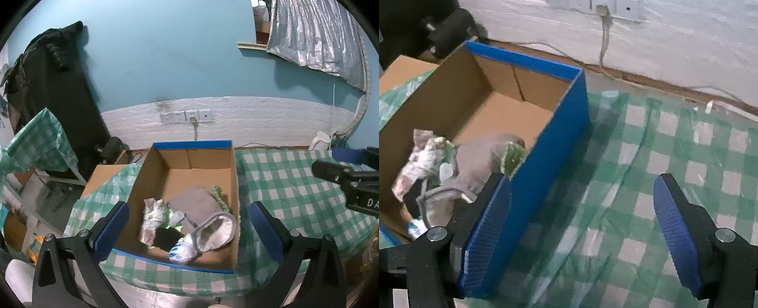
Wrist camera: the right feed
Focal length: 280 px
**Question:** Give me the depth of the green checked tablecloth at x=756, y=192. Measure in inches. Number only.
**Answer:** 13.9

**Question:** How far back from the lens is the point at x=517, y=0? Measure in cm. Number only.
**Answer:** 93.9

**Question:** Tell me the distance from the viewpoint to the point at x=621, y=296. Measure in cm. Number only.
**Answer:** 30.4

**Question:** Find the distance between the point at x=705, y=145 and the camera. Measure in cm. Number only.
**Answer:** 39.6

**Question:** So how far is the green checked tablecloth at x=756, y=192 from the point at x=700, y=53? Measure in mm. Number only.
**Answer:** 574

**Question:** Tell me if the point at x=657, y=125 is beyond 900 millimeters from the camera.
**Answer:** no

